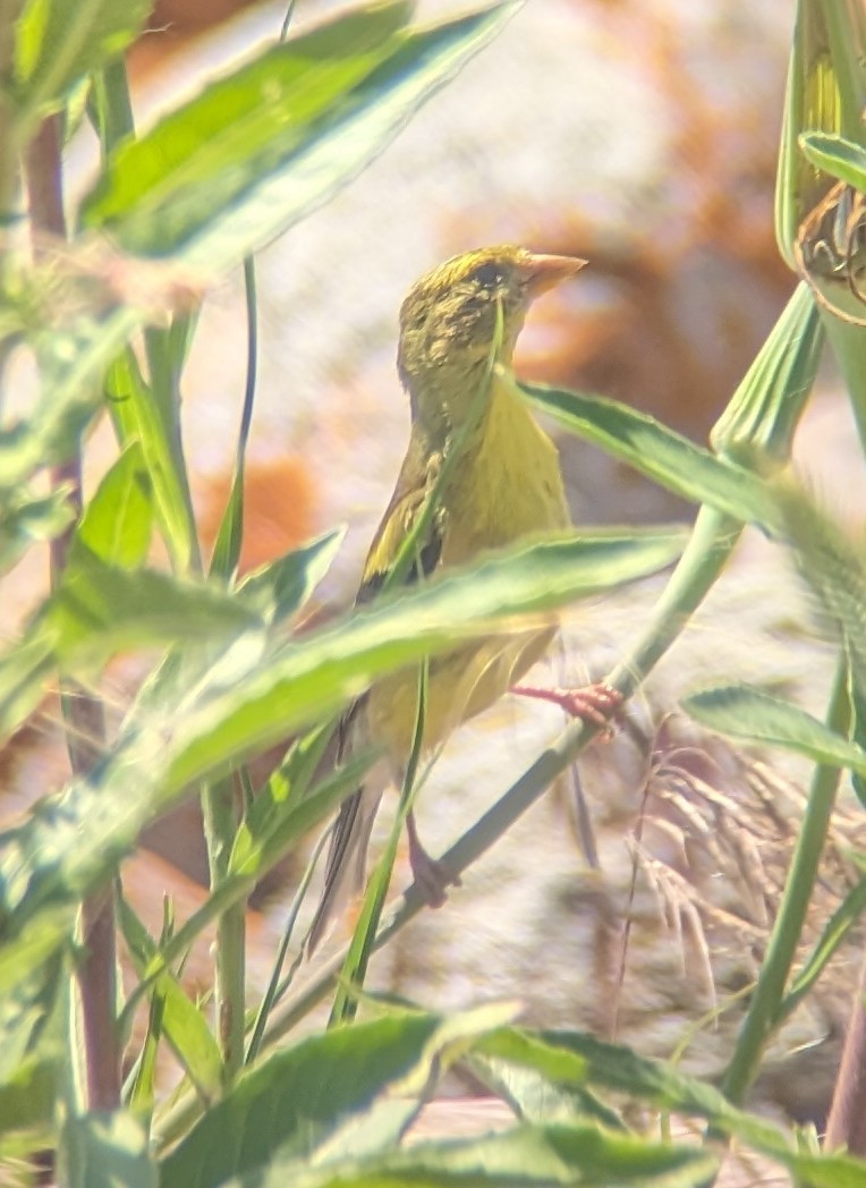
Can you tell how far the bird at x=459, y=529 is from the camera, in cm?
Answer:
41.6 cm
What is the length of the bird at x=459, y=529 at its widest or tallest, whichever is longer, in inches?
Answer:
4.5 in
